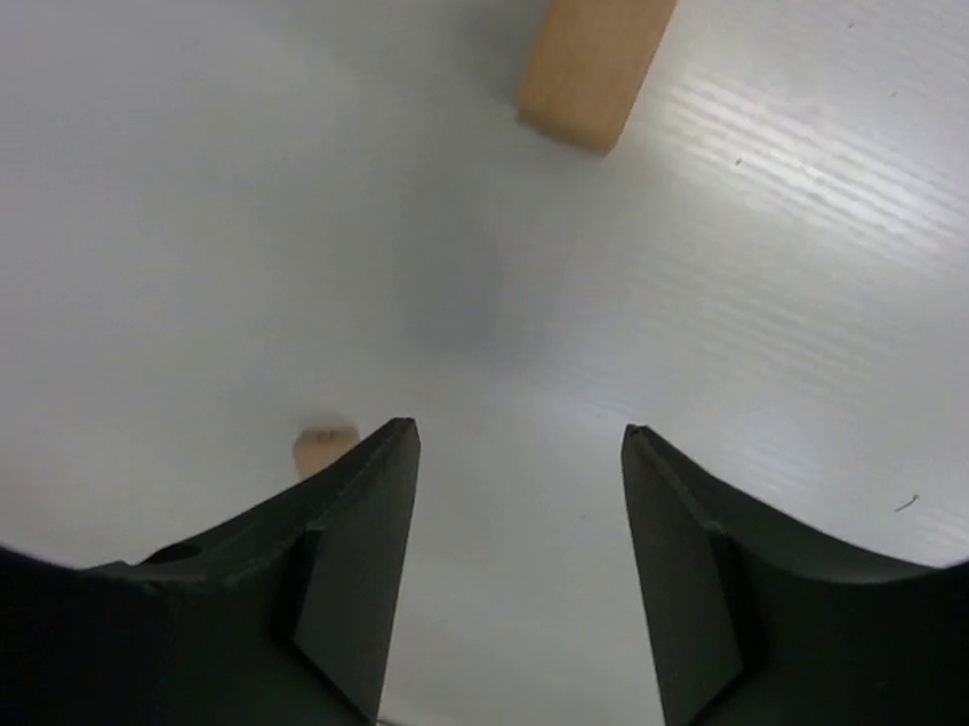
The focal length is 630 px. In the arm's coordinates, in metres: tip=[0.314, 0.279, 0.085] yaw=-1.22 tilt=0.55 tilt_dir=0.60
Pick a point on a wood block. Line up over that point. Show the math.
Wood block: pixel (613, 7)
Where the gripper would land: (555, 321)
Offset right in the image ≈ 0.020 m
Offset up in the image ≈ 0.096 m
Image right, in the arm's axes = (cos(yaw), sin(yaw)) = (cos(-1.22), sin(-1.22)) = (0.344, -0.939)
Image up, in the arm's axes = (-sin(yaw), cos(yaw)) = (0.939, 0.344)
Move = offset right × image right + offset up × image up = 0.020 × (0.344, -0.939) + 0.096 × (0.939, 0.344) = (0.097, 0.014) m
Goal = tip + move = (0.314, 0.279) + (0.097, 0.014) = (0.411, 0.293) m
Length of the move = √(0.097² + 0.014²) = 0.098 m
Lined up before the move (within 0.02 m)? 0.098 ≥ 0.02, so no
